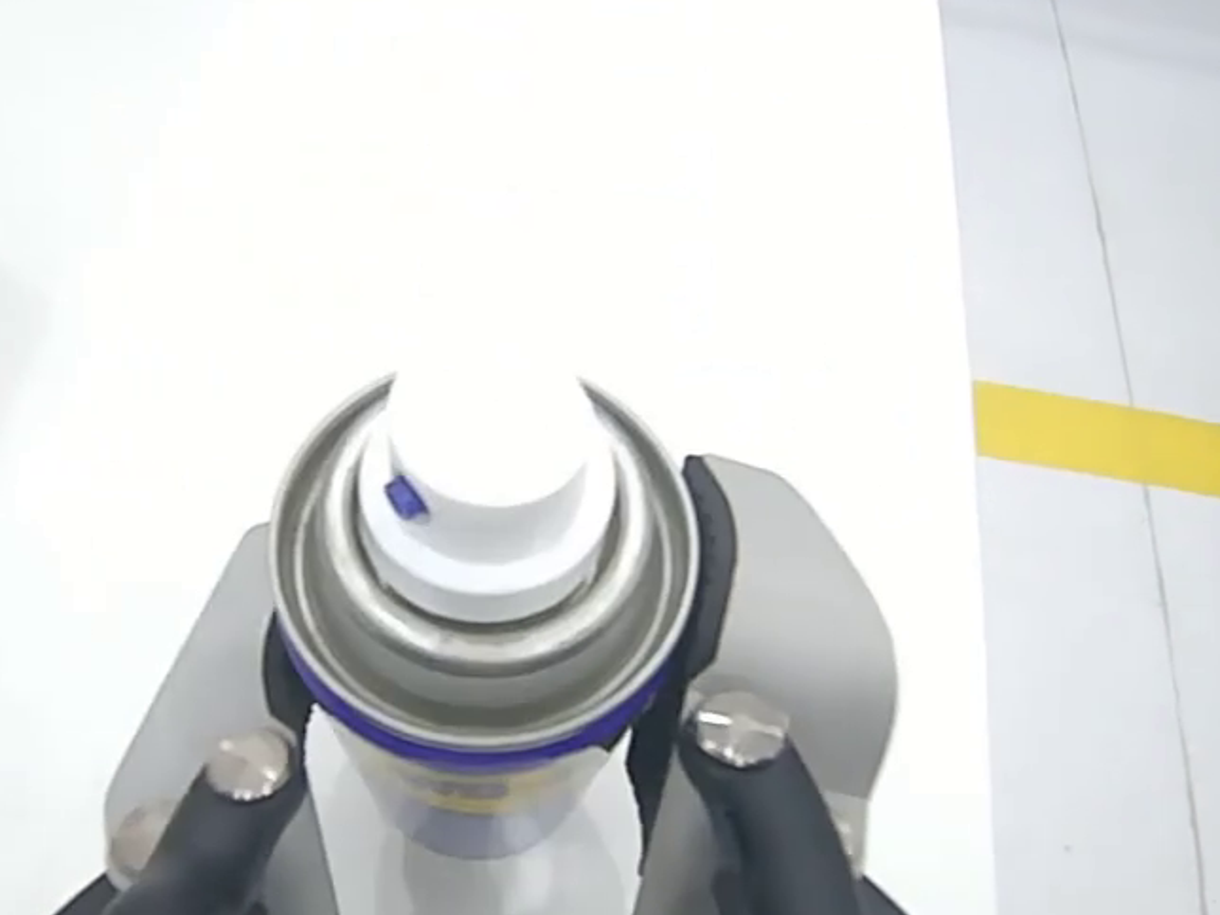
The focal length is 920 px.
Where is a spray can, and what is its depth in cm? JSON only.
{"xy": [482, 542], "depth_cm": 7.5}
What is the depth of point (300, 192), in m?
0.234
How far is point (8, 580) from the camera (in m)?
0.189
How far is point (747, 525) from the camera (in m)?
0.097
